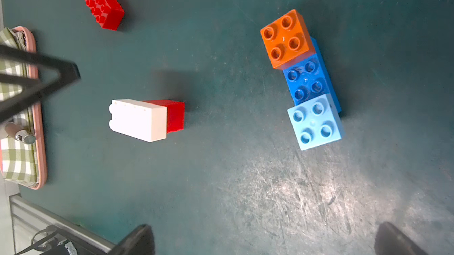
Would you say the long blue brick at (x=307, y=80) or the light-blue brick at (x=314, y=122) is closer to the gripper's fingertips?
the light-blue brick
If the gripper picked up the long red brick at (x=102, y=5), would it bring it closer to the camera or farther from the camera to place it at the light-blue brick at (x=314, y=122)?
closer
Without touching the camera, which way should the long red brick at (x=102, y=5) be moved sideways so that it's centred horizontally in the frame?
right
